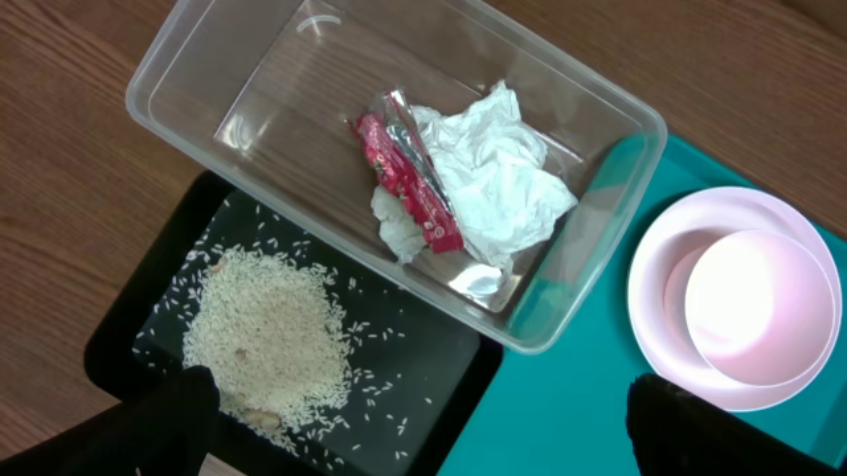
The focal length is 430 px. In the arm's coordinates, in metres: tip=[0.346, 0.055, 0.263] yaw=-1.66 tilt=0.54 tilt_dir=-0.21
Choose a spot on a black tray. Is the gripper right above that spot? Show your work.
Black tray: pixel (442, 345)
Going straight down, the gripper lands at: (399, 304)
Offset right in the image ≈ 0.036 m
Offset up in the image ≈ -0.035 m
Image right, in the arm's axes = (cos(yaw), sin(yaw)) = (cos(-1.66), sin(-1.66)) = (-0.089, -0.996)
Image up, in the arm's axes = (-sin(yaw), cos(yaw)) = (0.996, -0.089)
Move = offset right * image right + offset up * image up = 0.036 * (-0.089, -0.996) + (-0.035) * (0.996, -0.089) = (-0.038, -0.033) m
New position = tip + move = (0.346, 0.055) + (-0.038, -0.033) = (0.308, 0.022) m
Distance to move = sqrt((-0.038)^2 + (-0.033)^2) = 0.050 m
Lined up (within 0.02 m)? 0.050 >= 0.02, so no
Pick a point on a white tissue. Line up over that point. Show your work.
White tissue: pixel (510, 198)
Going straight down, the gripper lands at: (399, 304)
Offset right in the image ≈ 0.087 m
Offset up in the image ≈ 0.086 m
Image right, in the arm's axes = (cos(yaw), sin(yaw)) = (cos(-1.66), sin(-1.66)) = (-0.089, -0.996)
Image up, in the arm's axes = (-sin(yaw), cos(yaw)) = (0.996, -0.089)
Move = offset right * image right + offset up * image up = 0.087 * (-0.089, -0.996) + 0.086 * (0.996, -0.089) = (0.078, -0.094) m
New position = tip + move = (0.346, 0.055) + (0.078, -0.094) = (0.424, -0.039) m
Distance to move = sqrt(0.078^2 + (-0.094)^2) = 0.122 m
Already lined up (within 0.02 m)? 0.122 >= 0.02, so no
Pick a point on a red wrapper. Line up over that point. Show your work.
Red wrapper: pixel (387, 127)
Going straight down, the gripper lands at: (399, 304)
Offset right in the image ≈ -0.013 m
Offset up in the image ≈ 0.134 m
Image right, in the arm's axes = (cos(yaw), sin(yaw)) = (cos(-1.66), sin(-1.66)) = (-0.089, -0.996)
Image up, in the arm's axes = (-sin(yaw), cos(yaw)) = (0.996, -0.089)
Move = offset right * image right + offset up * image up = -0.013 * (-0.089, -0.996) + 0.134 * (0.996, -0.089) = (0.135, 0.001) m
New position = tip + move = (0.346, 0.055) + (0.135, 0.001) = (0.481, 0.056) m
Distance to move = sqrt(0.135^2 + 0.001^2) = 0.135 m
Already lined up (within 0.02 m)? 0.135 >= 0.02, so no
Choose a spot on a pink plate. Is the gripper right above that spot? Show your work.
Pink plate: pixel (724, 210)
Going straight down, the gripper lands at: (399, 304)
Offset right in the image ≈ 0.282 m
Offset up in the image ≈ 0.083 m
Image right, in the arm's axes = (cos(yaw), sin(yaw)) = (cos(-1.66), sin(-1.66)) = (-0.089, -0.996)
Image up, in the arm's axes = (-sin(yaw), cos(yaw)) = (0.996, -0.089)
Move = offset right * image right + offset up * image up = 0.282 * (-0.089, -0.996) + 0.083 * (0.996, -0.089) = (0.058, -0.288) m
New position = tip + move = (0.346, 0.055) + (0.058, -0.288) = (0.404, -0.233) m
Distance to move = sqrt(0.058^2 + (-0.288)^2) = 0.294 m
Lined up (within 0.02 m)? 0.294 >= 0.02, so no
